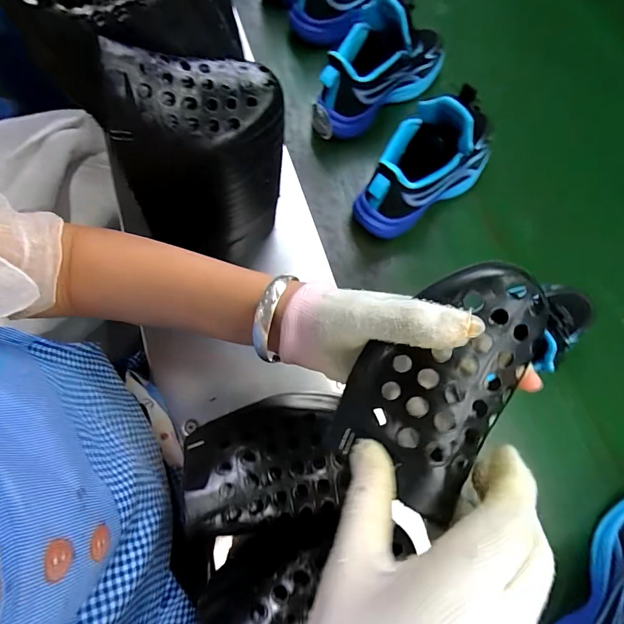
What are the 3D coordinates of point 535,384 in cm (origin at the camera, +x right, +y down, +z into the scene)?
(13.2, 4.3, 23.4)

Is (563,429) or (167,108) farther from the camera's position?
(563,429)

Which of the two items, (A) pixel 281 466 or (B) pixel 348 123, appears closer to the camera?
(A) pixel 281 466

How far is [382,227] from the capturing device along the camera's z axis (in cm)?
51.7

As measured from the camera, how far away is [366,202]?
1.652 ft

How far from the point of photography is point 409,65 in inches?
21.97

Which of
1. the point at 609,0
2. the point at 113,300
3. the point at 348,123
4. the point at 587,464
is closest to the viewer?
the point at 113,300

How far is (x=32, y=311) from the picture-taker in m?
0.296

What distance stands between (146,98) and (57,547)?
30.0 cm

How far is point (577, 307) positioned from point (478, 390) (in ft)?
1.185

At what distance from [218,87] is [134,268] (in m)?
0.165

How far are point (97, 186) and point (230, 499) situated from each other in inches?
22.40

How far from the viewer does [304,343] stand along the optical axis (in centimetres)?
24.3

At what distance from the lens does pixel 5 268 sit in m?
0.229

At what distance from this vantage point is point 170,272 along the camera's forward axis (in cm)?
30.3

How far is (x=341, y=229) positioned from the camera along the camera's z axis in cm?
54.9

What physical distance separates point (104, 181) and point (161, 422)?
0.433 m

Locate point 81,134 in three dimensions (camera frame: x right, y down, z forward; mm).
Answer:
(-377, -290, 650)

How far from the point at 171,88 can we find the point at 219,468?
0.291m

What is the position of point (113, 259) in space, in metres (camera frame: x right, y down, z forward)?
(-0.153, -0.040, 0.306)

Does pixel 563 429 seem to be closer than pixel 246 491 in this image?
No

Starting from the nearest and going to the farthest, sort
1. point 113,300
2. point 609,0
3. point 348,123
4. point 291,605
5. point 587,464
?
1. point 291,605
2. point 113,300
3. point 587,464
4. point 348,123
5. point 609,0

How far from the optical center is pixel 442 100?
43.5cm
